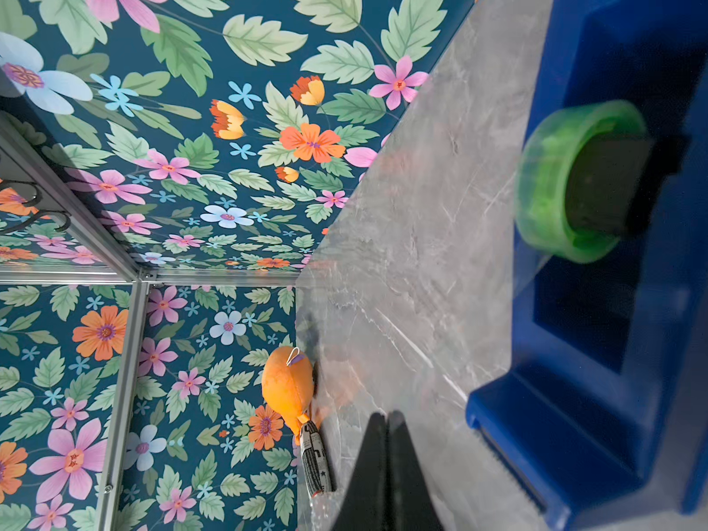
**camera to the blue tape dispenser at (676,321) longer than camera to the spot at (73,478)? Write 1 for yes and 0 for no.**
0

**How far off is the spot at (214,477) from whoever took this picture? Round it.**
About 78 centimetres

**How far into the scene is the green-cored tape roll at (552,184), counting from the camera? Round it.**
About 7 centimetres

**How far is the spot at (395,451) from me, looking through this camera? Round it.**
About 7 centimetres

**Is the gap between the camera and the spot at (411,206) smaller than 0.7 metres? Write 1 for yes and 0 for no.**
1

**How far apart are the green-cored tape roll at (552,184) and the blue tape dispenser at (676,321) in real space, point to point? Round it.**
About 4 centimetres

